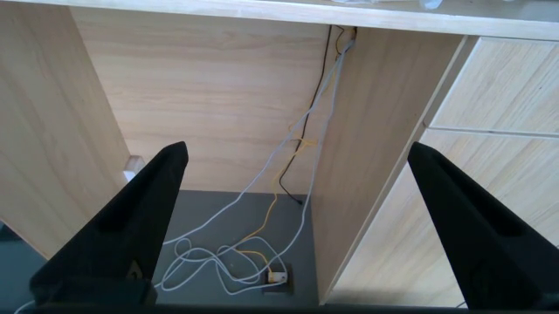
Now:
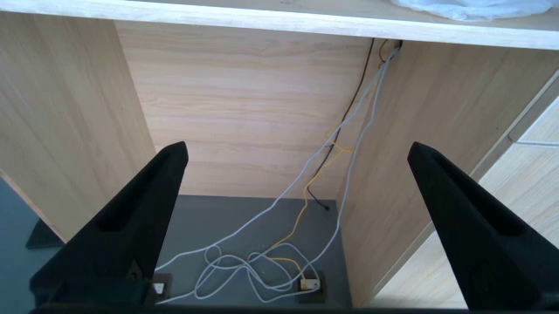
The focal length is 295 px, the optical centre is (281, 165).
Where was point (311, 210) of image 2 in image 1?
[283, 204]
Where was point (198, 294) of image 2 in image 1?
[165, 286]
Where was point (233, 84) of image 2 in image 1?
[196, 77]
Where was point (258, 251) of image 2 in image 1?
[228, 244]
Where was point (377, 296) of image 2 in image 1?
[336, 288]
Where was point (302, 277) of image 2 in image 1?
[269, 270]
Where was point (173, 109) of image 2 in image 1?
[139, 102]
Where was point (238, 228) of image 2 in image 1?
[209, 221]
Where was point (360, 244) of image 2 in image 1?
[324, 237]
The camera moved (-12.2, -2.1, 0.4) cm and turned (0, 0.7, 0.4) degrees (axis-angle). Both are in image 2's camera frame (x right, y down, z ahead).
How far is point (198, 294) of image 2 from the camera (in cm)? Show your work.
In image 1: (165, 286)
Lens distortion: small
With the camera's turn undone = (165, 286) rotated by (0, -0.7, -0.4) degrees = (162, 287)
Parallax in x = 162 - 198 = -36 px
Pixels from centre = 162 - 281 = -119 px
Depth = (focal length · move right - pixels from centre · move ahead) / parallax = (295 · (-12.2) - (-119) · 0.4) / (-36) = (-3599 - (-47.6)) / (-36) = -3551.4 / (-36) = 98.7 cm
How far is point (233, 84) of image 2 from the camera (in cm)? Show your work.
In image 1: (196, 77)
Lens distortion: small
With the camera's turn undone = (196, 77) rotated by (0, -0.7, -0.4) degrees = (191, 77)
Parallax in x = 191 - 233 = -42 px
Pixels from centre = 191 - 281 = -90 px
Depth = (focal length · move right - pixels from centre · move ahead) / parallax = (295 · (-12.2) - (-90) · 0.4) / (-42) = (-3599 - (-36)) / (-42) = -3563 / (-42) = 84.8 cm
